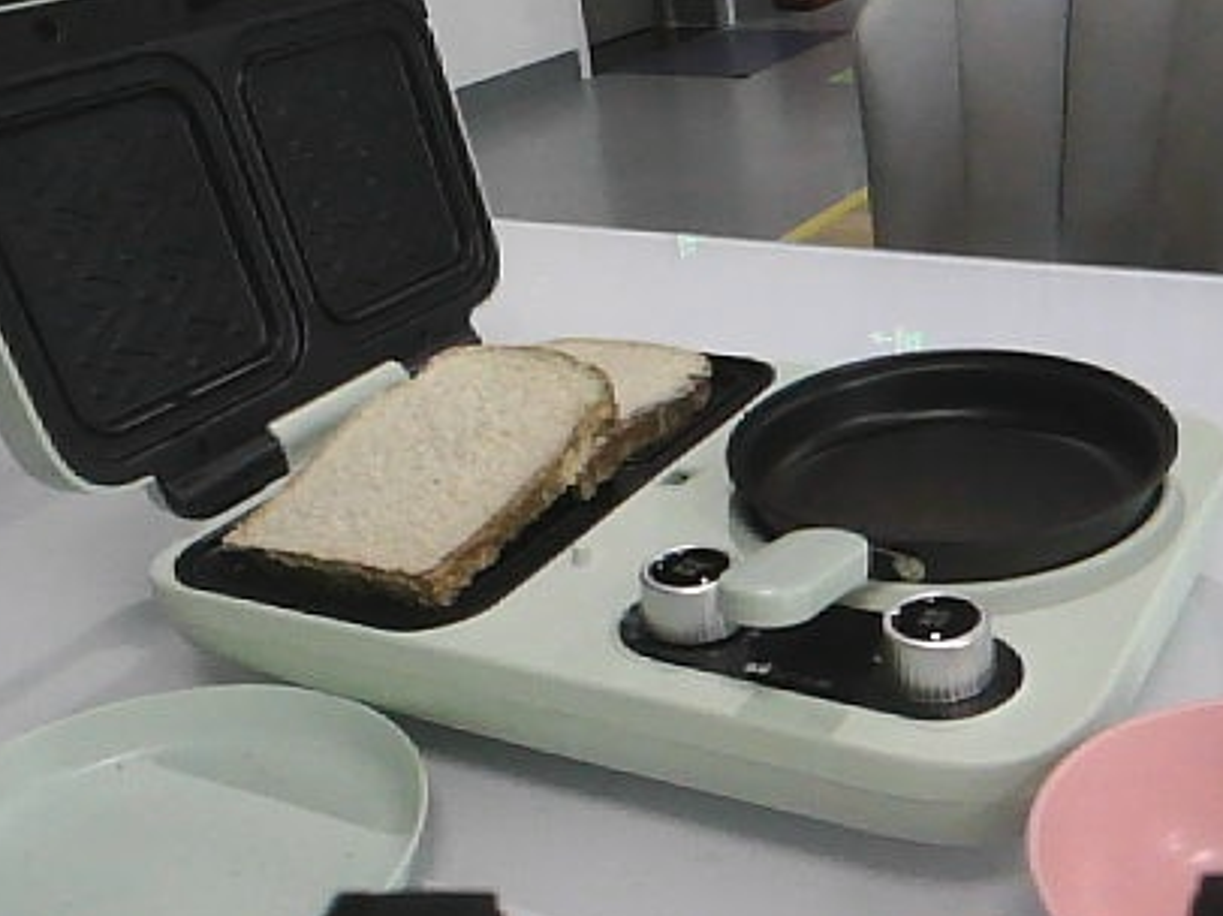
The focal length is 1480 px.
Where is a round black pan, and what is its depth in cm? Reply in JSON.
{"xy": [983, 462], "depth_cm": 57.4}
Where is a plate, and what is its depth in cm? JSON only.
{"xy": [79, 905], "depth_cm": 46.4}
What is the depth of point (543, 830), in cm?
48.6
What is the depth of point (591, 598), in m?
0.497
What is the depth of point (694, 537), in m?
0.531
